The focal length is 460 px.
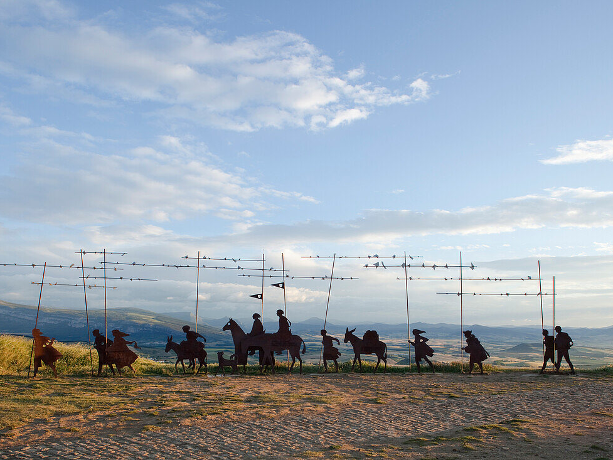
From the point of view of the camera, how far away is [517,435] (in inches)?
355

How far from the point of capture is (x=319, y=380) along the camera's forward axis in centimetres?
1736

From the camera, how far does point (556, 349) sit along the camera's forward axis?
19.7 meters

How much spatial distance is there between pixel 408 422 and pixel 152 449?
18.0 feet

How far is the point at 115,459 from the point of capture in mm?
7422

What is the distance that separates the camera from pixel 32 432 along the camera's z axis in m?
8.89

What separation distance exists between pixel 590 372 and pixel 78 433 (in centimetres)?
2097

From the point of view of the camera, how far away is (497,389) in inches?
596

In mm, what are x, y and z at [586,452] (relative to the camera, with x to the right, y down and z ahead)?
(4867, 3874, 7977)

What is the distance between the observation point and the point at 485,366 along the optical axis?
2161cm

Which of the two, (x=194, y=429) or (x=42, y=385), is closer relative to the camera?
(x=194, y=429)

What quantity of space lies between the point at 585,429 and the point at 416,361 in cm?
1065

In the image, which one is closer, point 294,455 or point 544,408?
point 294,455

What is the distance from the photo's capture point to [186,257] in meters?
20.4

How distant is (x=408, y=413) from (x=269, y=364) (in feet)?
31.2

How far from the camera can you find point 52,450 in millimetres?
7812

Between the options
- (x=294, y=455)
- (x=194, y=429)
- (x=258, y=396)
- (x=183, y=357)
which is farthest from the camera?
(x=183, y=357)

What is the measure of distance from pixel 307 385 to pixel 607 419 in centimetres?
888

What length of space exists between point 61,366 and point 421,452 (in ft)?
56.2

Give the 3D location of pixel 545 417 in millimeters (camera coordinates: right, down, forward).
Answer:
(5576, 4389, 10719)

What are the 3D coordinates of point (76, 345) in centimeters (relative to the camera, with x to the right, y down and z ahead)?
(-1227, 617, 2431)

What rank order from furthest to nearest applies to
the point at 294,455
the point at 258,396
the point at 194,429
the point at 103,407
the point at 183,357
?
the point at 183,357 → the point at 258,396 → the point at 103,407 → the point at 194,429 → the point at 294,455

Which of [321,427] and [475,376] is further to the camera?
[475,376]
